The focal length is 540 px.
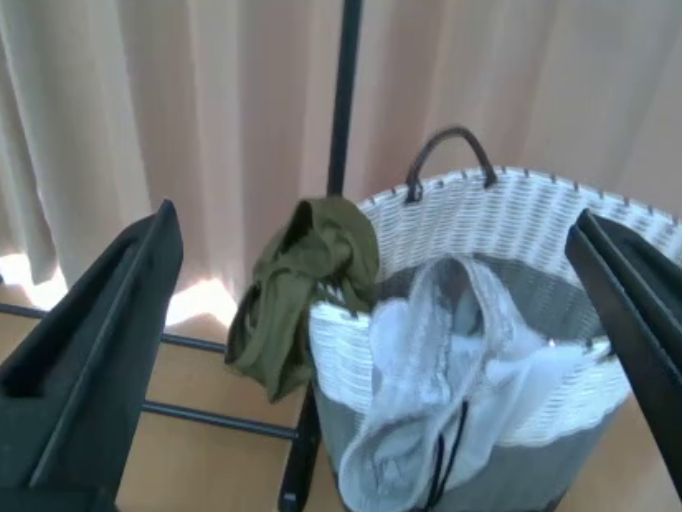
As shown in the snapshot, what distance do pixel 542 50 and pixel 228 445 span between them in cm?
78.2

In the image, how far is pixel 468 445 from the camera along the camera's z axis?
1.680ft

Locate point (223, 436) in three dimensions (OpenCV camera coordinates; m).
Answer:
(-0.194, 0.301, 0.894)

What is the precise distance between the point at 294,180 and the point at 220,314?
337 millimetres

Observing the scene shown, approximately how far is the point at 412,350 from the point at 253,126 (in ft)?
1.833

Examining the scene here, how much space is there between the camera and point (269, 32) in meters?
0.799

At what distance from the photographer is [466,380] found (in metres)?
0.435

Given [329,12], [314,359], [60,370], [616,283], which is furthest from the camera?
[329,12]

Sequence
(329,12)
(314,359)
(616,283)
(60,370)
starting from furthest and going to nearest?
(329,12), (314,359), (616,283), (60,370)

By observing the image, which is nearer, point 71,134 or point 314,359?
point 314,359

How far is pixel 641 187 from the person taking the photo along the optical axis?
2.918ft

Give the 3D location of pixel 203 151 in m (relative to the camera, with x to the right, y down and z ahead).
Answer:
(-0.233, -0.179, 0.918)

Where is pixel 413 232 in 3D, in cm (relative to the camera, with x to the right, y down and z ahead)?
(9.9, -3.2, 73.0)

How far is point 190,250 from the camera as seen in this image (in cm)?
106.4

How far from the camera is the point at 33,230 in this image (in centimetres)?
101.7

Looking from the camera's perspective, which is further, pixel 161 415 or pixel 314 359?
pixel 161 415

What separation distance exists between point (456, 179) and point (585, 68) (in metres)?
0.277

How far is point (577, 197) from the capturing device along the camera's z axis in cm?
76.2

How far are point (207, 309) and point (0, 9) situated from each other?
0.621m

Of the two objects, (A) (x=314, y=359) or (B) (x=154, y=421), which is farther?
(B) (x=154, y=421)

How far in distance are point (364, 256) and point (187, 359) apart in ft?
1.984

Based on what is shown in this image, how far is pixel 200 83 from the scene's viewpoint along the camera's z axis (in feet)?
2.771

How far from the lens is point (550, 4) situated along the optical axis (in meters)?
0.739
